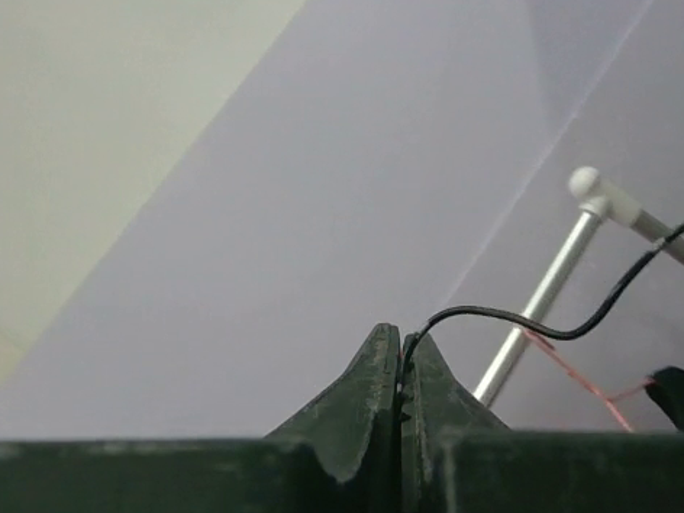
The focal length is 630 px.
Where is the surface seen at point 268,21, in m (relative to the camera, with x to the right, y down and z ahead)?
(-0.102, -0.339, 0.919)

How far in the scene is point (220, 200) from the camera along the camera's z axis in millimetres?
763

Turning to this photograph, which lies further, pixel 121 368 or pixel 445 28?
pixel 445 28

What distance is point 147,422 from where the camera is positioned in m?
0.715

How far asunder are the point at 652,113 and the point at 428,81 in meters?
0.299

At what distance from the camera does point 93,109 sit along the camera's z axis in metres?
0.901

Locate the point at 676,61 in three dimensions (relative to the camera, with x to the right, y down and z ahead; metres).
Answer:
(0.448, -0.262, 0.795)

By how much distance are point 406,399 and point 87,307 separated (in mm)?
706

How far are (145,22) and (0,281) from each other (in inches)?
16.09

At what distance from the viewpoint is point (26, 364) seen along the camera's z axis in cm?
72.5

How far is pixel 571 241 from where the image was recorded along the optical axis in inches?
20.58

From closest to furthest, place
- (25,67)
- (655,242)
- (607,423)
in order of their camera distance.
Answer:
(655,242)
(607,423)
(25,67)

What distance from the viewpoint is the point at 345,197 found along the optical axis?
2.504 feet

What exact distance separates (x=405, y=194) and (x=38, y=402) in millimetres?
473

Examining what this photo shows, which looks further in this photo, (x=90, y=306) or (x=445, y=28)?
(x=445, y=28)

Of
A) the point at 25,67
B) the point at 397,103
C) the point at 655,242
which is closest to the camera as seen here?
the point at 655,242

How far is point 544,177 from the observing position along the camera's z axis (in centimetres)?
76.7

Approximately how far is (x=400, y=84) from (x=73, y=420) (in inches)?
21.50

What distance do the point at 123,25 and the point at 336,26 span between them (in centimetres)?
32.4

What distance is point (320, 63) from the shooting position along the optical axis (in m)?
0.795

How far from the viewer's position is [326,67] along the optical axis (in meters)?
0.794

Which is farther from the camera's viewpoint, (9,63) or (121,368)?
(9,63)

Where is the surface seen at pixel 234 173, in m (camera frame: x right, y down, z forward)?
(-0.126, -0.100, 0.769)
